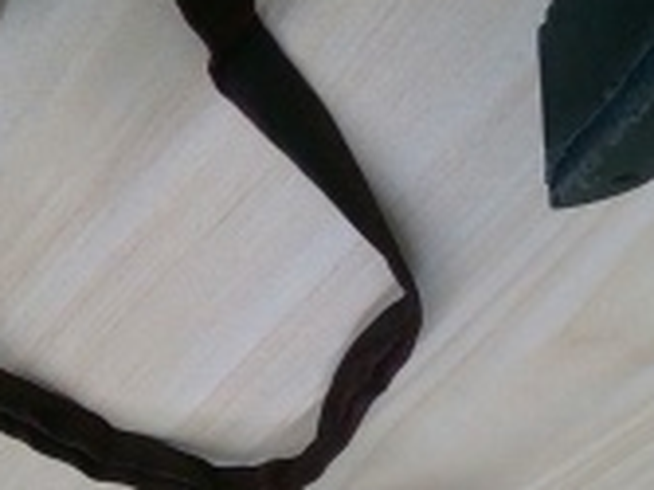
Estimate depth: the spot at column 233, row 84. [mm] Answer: It's 150mm away.
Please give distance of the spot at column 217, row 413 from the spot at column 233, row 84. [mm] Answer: 86mm
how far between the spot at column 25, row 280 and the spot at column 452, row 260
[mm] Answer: Around 92mm, point to point.
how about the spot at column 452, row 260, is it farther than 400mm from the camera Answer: No
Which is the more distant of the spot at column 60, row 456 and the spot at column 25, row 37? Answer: the spot at column 60, row 456
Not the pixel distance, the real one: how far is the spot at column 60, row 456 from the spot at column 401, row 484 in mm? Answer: Around 82mm, point to point.
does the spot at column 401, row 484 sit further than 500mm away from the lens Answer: No
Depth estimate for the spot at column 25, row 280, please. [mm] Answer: That's 185mm.
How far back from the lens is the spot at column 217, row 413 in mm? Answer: About 202mm.
